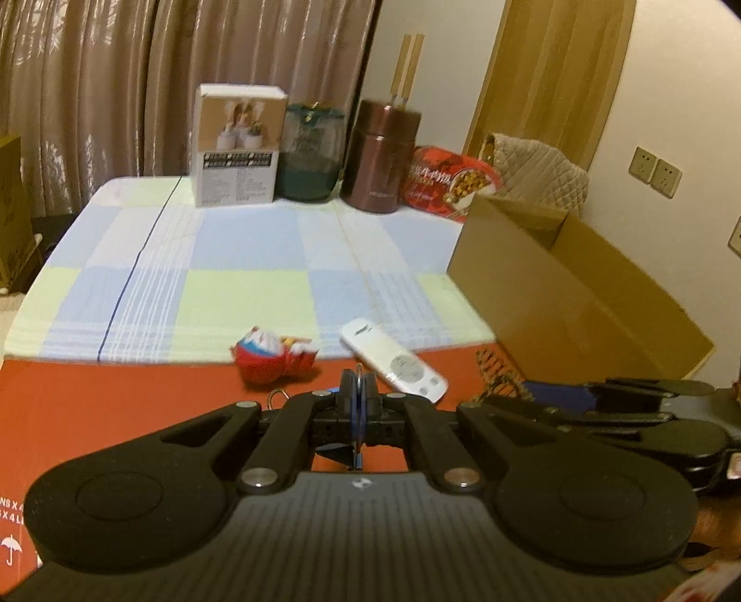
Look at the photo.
By my estimate, the white remote at (x=394, y=365) is 12.3 in from the camera.
To grasp the brown canister at (x=381, y=162), the gripper must open about 4.3 in.
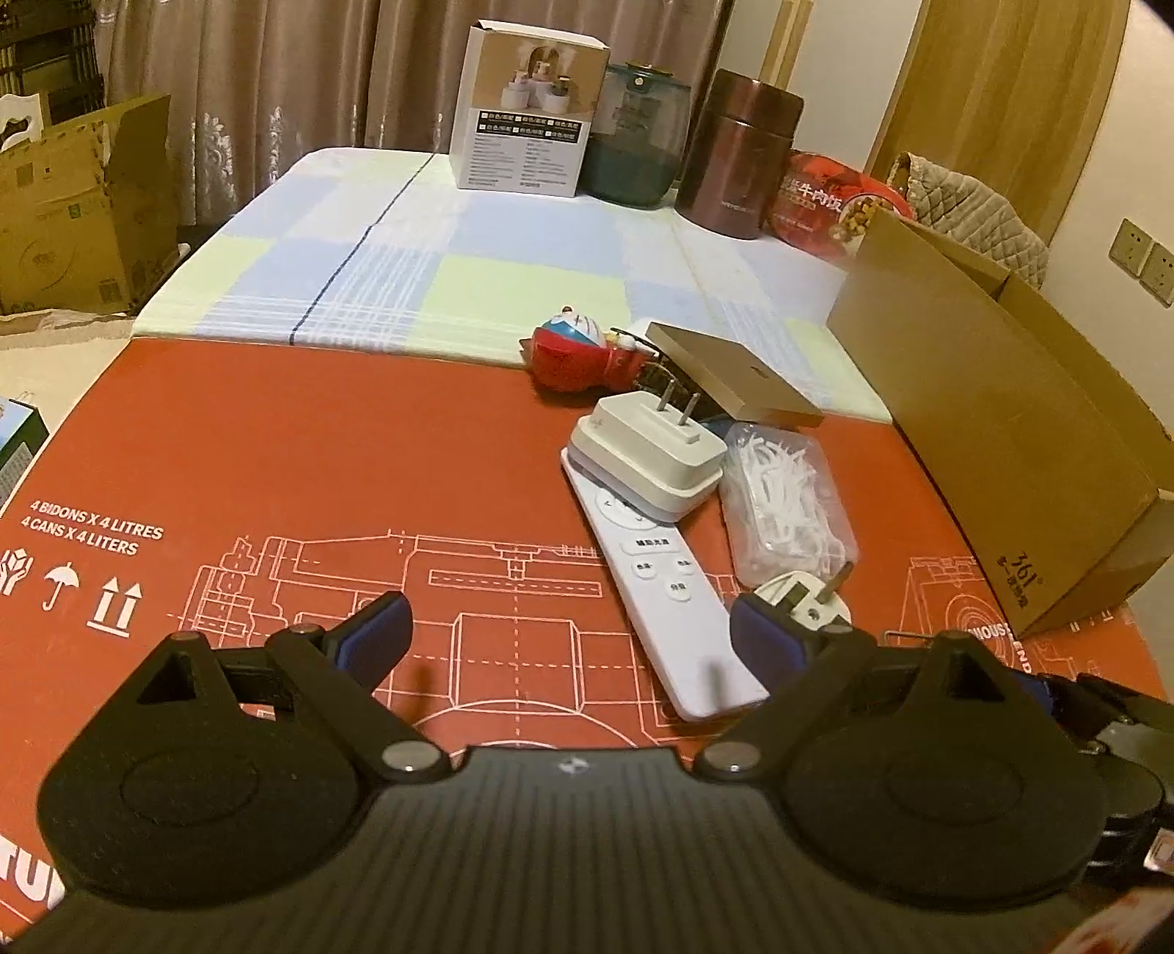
By my estimate, the white remote at (x=660, y=587) is 8.1 in from the camera.
